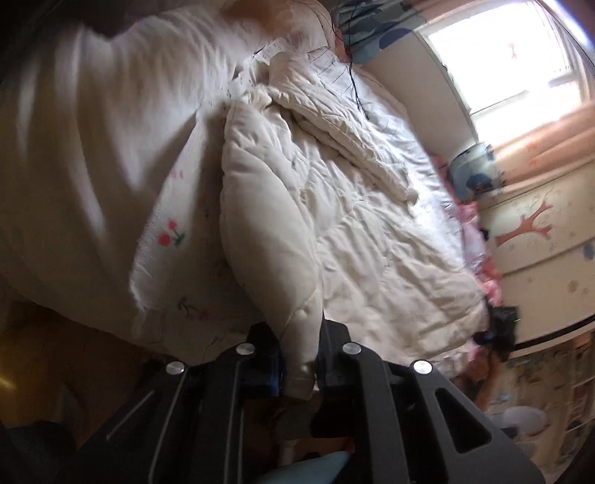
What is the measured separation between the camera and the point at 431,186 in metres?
1.001

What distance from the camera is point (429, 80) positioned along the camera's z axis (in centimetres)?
85.1

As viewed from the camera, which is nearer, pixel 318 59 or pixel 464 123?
pixel 318 59

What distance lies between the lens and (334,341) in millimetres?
90

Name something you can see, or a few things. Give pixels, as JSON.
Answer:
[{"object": "large cream quilted padded coat", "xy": [353, 208]}, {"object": "tree drawing", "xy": [531, 226]}, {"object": "cherry-print sheet", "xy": [163, 239]}]

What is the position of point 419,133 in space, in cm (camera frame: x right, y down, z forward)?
(76.3, -73.3, 115.9)

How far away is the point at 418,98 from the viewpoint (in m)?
0.962

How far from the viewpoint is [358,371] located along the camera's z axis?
69 millimetres

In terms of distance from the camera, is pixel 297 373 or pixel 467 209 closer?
pixel 297 373

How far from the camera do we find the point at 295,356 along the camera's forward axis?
0.085 meters

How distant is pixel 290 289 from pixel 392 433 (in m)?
0.068

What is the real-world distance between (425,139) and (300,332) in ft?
5.102

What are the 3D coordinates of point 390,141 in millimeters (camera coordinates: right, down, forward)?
(390, -459, 835)

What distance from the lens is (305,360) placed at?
3.34 inches

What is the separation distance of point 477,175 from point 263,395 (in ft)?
5.785

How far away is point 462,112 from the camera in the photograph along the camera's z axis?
953 millimetres

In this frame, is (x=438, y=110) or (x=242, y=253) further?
(x=438, y=110)

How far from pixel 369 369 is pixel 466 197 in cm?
173.8
